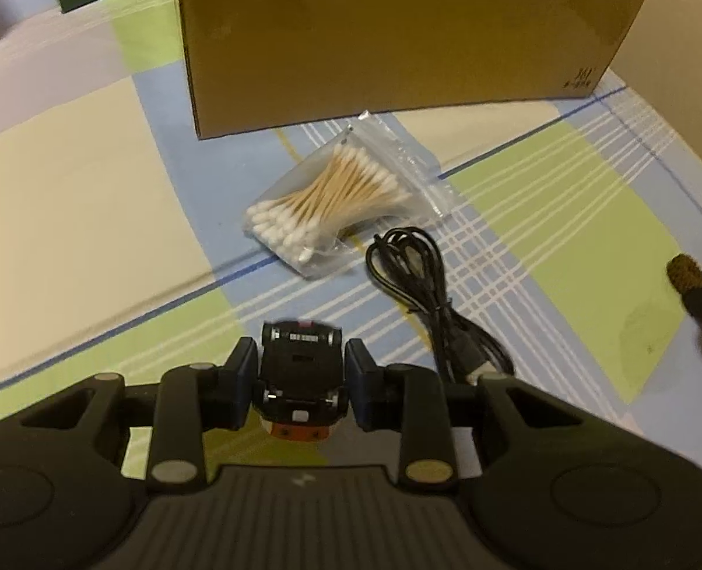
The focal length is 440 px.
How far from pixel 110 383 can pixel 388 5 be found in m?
0.207

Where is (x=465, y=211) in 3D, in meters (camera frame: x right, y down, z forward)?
(0.066, -0.041, 0.242)

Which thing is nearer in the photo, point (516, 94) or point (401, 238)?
point (401, 238)

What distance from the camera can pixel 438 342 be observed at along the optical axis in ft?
0.626

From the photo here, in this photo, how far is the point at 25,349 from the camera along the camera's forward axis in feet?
0.529

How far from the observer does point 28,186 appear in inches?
7.75

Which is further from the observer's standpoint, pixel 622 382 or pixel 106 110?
pixel 106 110

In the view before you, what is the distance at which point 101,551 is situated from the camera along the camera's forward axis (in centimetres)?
4.1

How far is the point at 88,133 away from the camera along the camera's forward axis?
220 mm

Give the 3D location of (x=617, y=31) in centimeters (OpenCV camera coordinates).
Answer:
(22.0, -19.1, 25.2)

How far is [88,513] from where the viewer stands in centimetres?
4.6

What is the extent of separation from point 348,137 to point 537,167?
5.43 inches

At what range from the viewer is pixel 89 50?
25.4 cm

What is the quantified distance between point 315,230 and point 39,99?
0.749ft

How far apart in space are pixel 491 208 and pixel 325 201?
0.353 ft

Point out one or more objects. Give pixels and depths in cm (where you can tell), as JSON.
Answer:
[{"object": "open cardboard box", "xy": [397, 24], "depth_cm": 20.0}, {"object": "small black toy car", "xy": [300, 368], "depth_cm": 14.0}, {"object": "coiled black USB cable", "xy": [432, 298]}]

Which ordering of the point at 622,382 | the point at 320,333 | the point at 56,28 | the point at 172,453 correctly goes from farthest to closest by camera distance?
the point at 56,28
the point at 622,382
the point at 320,333
the point at 172,453

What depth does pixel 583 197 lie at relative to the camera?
10.55 inches
